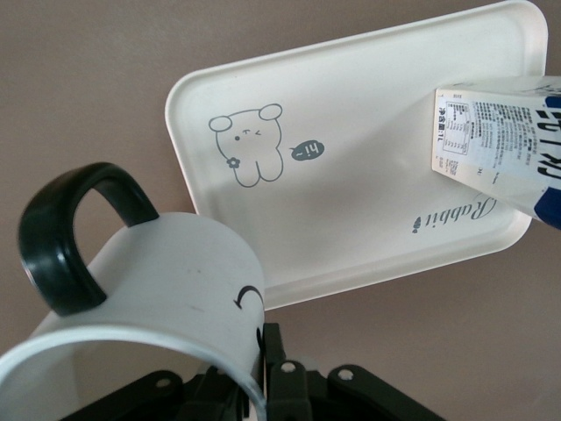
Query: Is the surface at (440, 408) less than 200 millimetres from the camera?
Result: no
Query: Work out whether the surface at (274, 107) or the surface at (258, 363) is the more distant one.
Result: the surface at (274, 107)
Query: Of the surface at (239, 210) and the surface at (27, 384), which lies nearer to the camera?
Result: the surface at (27, 384)
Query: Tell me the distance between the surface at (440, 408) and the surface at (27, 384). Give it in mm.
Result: ~462 millimetres
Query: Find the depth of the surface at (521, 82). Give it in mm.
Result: ~248 millimetres
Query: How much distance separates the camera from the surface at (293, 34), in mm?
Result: ~255 millimetres
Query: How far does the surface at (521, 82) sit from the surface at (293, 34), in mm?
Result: ~173 millimetres
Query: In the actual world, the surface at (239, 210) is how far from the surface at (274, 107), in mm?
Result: ~92 millimetres
